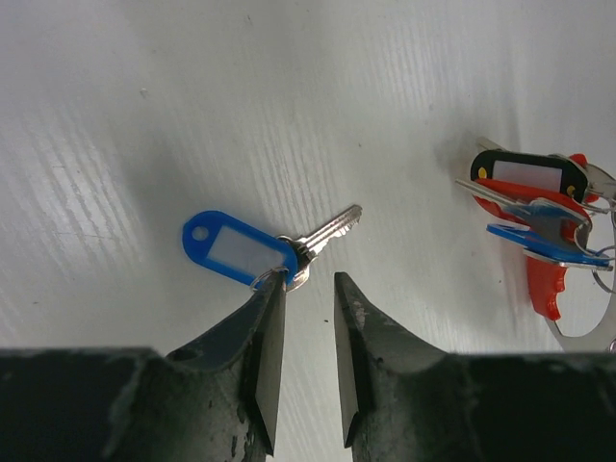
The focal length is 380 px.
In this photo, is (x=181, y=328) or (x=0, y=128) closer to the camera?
(x=0, y=128)

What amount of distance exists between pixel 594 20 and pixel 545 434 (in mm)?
233

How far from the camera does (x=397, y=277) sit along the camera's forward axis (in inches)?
7.28

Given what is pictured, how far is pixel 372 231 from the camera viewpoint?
172mm

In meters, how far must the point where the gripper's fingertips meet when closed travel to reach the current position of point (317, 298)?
0.025

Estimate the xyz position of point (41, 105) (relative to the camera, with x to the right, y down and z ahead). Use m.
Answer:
(-0.083, -0.038, 0.114)

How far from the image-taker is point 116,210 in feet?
0.426

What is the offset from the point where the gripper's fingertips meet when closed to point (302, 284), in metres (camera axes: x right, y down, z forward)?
(-0.003, 0.005, 0.017)

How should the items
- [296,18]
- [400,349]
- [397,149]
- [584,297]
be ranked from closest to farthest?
[400,349] < [296,18] < [397,149] < [584,297]

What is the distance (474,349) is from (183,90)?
8.16 inches

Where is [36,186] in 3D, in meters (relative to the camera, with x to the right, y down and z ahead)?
(-0.089, -0.014, 0.119)

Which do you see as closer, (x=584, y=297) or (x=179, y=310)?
(x=179, y=310)

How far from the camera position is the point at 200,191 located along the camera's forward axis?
0.455ft

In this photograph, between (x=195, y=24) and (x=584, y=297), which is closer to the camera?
(x=195, y=24)

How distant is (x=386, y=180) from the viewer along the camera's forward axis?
0.167 meters

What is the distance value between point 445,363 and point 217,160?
0.119m

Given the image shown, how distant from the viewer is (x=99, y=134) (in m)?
0.122

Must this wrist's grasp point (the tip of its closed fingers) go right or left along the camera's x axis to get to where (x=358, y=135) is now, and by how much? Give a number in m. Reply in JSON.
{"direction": "right", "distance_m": 0.021}

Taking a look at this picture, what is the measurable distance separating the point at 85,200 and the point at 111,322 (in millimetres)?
47

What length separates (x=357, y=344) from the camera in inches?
3.13

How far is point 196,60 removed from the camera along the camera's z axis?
12.6 cm

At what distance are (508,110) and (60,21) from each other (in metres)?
0.185

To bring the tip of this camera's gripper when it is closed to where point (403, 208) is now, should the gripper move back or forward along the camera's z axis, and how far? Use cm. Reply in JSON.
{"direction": "forward", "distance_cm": 2.6}

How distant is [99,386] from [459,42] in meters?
0.180

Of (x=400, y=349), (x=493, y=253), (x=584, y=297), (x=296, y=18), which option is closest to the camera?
(x=400, y=349)

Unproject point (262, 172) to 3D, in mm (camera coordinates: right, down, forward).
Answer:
(-20, -22, 145)

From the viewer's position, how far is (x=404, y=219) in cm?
17.7
